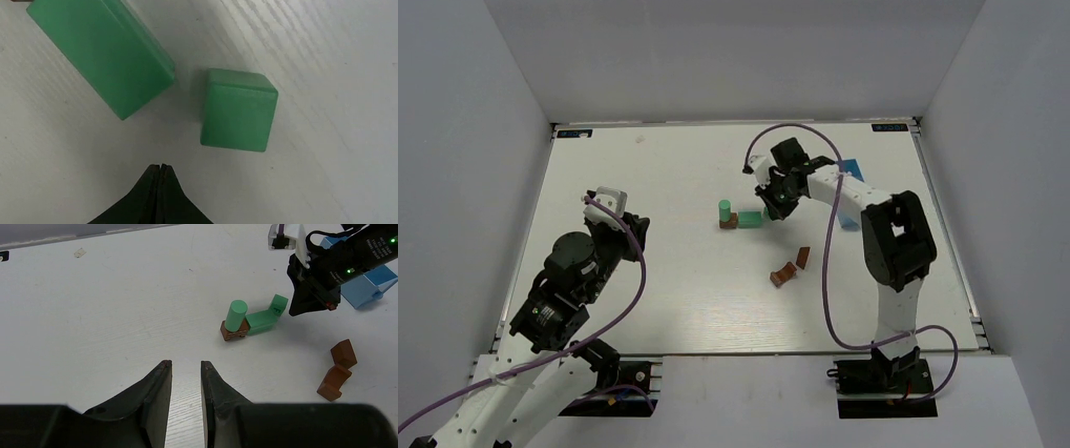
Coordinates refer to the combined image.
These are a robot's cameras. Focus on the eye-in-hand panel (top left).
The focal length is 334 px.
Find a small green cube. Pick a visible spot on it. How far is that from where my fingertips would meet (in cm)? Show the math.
Where the fingertips would meet: at (160, 172), depth ≈ 14.9 cm
Small green cube: at (238, 109), depth ≈ 14.2 cm
Forward = object depth - fingertip depth = 14.2 - 14.9 = -0.7 cm
Right of the fingertips ≈ 3.4 cm
Down from the fingertips ≈ -2.8 cm
Straight-line distance = √(forward² + right² + down²) = √((-0.7)² + 3.4² + (-2.8)²) = 4.5 cm
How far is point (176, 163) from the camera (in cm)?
18.6
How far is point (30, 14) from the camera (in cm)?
13.1
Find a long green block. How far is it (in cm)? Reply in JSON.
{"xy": [101, 48], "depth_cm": 13.5}
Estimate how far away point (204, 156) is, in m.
0.184
